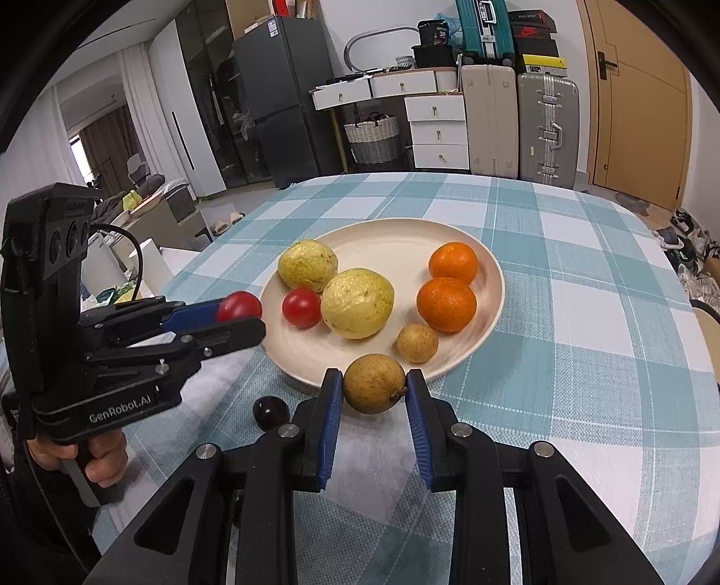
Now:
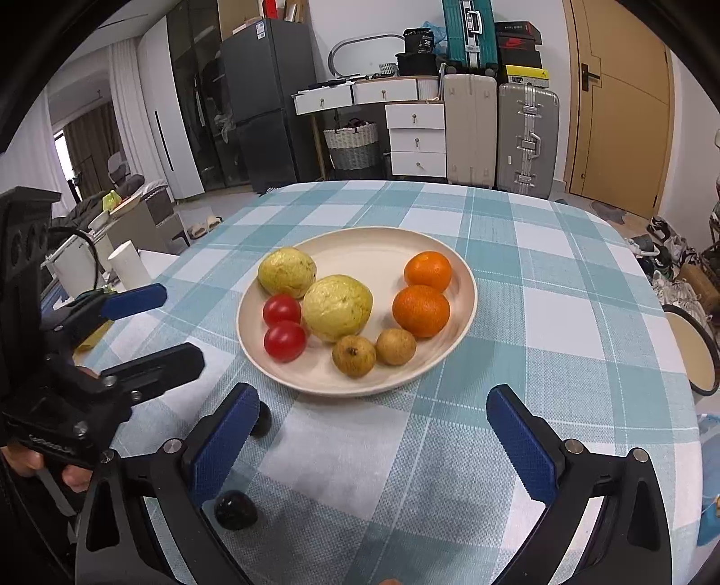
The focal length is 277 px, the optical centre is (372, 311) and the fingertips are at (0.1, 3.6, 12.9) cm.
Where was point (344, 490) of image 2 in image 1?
[362, 491]
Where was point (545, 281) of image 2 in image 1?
[573, 274]
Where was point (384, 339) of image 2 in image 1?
[405, 335]
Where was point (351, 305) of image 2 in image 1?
[374, 298]
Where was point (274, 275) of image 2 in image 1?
[293, 268]
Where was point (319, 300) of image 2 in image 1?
[340, 295]
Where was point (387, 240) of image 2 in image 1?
[410, 232]
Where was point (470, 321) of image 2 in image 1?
[498, 315]
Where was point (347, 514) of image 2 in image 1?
[364, 516]
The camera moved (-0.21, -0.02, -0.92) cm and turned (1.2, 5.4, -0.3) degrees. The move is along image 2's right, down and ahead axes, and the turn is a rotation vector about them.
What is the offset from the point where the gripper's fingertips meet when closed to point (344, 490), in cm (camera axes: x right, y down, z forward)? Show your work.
In image 1: (362, 491)
Lens distortion: significant, but it mostly cancels in the depth
Corrected for the turn = (362, 491) rotated by (-1.2, -5.4, 0.3) degrees = (334, 501)
Shift in y = 501 - 490 = 11 px
Pixels from centre = 501 - 311 = 190 px
Depth = (focal length * move down - pixels from centre * move ahead) / shift = (277 * (-0.02) - 190 * (-0.92)) / 11 = (-5.54 - (-174.8)) / 11 = 169.26 / 11 = 15.4 cm
Right of the camera ≈ -1.9 cm
Down from the camera ≈ 11.8 cm
From the fingertips = (right, down, depth) - fingertips = (-1.9, 11.8, 15.4) - (0.1, 3.6, 12.9) = (-2.0, 8.2, 2.5) cm
If I closed now, would that point be between the fingertips? no
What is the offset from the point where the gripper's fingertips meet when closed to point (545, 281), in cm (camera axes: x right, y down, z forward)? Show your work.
In image 1: (573, 274)
Lens distortion: too large to triangulate
Estimated depth ≈ 26.3 cm
Right of the camera ≈ 19.2 cm
Down from the camera ≈ -3.2 cm
From the fingertips = (right, down, depth) - fingertips = (19.2, -3.2, 26.3) - (0.1, 3.6, 12.9) = (19.1, -6.8, 13.4) cm
If I closed now, would that point be between the fingertips? no
